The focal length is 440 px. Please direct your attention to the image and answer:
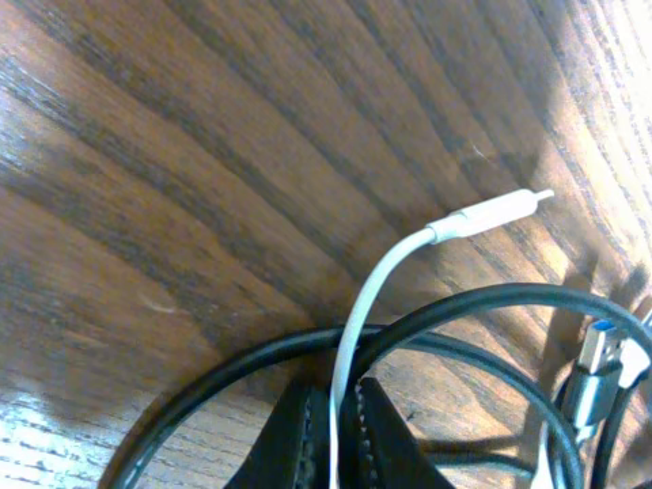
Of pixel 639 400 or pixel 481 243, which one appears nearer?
pixel 481 243

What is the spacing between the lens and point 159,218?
0.232 ft

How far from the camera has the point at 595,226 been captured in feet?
0.397

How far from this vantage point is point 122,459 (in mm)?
84

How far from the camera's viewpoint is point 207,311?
0.263 ft

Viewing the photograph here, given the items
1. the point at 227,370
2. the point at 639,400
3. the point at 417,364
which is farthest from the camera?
the point at 639,400

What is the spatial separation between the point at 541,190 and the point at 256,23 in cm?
7.7

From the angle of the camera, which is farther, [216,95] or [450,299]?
[450,299]

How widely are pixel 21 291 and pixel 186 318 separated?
0.083 feet

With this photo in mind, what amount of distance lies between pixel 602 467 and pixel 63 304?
0.624 ft

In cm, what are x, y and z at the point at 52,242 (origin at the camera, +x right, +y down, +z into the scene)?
(-4.1, 0.0, 6.5)

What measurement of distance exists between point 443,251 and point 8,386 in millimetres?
85

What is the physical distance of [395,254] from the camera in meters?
0.090

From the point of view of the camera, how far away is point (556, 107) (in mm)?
99

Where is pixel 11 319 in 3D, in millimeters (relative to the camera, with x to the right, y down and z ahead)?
(-48, 11, 67)

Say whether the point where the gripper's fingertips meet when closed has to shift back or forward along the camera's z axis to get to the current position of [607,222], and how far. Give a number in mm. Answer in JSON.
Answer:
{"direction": "forward", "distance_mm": 28}

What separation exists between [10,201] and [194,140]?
2.7 cm

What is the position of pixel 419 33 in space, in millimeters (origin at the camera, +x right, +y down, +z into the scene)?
(17, -38, 78)

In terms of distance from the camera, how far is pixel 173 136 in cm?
6.7

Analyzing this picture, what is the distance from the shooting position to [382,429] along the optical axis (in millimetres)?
69

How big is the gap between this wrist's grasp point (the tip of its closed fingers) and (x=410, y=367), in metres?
0.025

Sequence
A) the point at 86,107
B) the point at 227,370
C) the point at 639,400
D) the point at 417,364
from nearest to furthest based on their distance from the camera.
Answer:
the point at 86,107 → the point at 227,370 → the point at 417,364 → the point at 639,400

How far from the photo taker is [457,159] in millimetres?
92

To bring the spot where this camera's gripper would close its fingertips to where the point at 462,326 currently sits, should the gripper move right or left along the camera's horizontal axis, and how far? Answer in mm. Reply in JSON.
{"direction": "right", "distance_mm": 35}

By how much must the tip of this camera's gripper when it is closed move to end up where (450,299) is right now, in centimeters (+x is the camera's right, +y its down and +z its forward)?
(2.9, -2.1, 0.6)

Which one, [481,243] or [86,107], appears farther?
[481,243]

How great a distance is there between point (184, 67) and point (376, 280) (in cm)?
5.2
